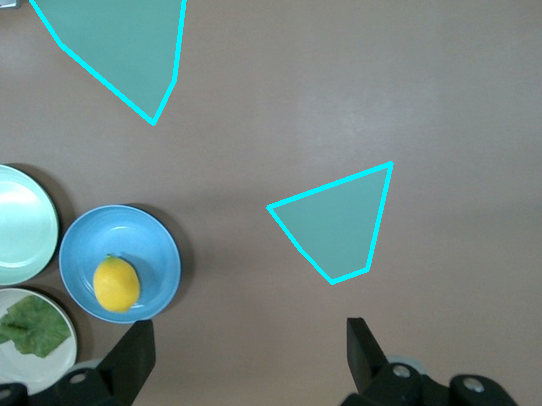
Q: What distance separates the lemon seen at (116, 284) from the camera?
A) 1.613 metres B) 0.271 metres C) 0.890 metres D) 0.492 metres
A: D
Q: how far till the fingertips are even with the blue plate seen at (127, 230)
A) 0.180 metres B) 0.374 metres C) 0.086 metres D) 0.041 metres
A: B
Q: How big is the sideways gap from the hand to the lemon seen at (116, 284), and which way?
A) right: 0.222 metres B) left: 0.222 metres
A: B
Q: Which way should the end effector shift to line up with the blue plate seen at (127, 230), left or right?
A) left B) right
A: A
